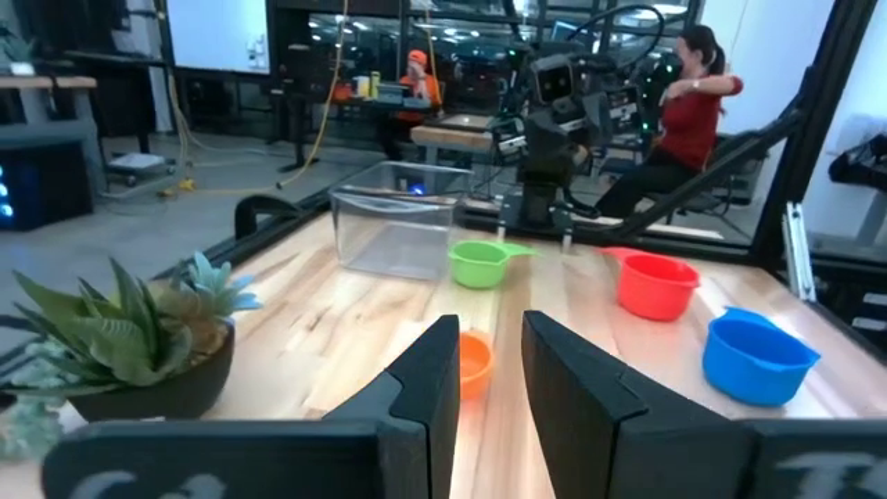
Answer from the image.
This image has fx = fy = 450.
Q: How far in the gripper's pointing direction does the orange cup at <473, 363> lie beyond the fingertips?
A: about 0.235 m
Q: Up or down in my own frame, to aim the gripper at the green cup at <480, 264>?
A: down
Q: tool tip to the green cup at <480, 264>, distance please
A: about 0.427 m
